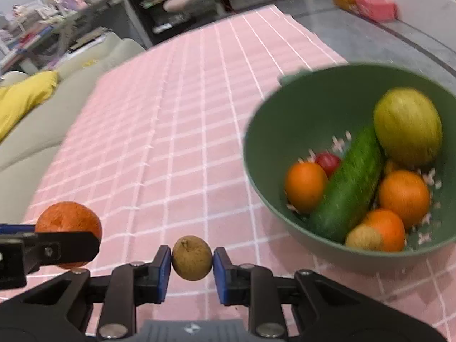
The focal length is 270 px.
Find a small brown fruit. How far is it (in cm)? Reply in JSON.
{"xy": [191, 261], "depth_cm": 13.1}
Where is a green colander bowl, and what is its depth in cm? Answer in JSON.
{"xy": [317, 106], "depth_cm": 23.5}
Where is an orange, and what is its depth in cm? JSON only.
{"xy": [305, 183], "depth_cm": 19.7}
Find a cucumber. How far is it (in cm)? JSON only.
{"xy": [349, 193], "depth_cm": 16.1}
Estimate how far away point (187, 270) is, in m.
0.131
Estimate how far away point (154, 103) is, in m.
0.499
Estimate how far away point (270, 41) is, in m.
0.498
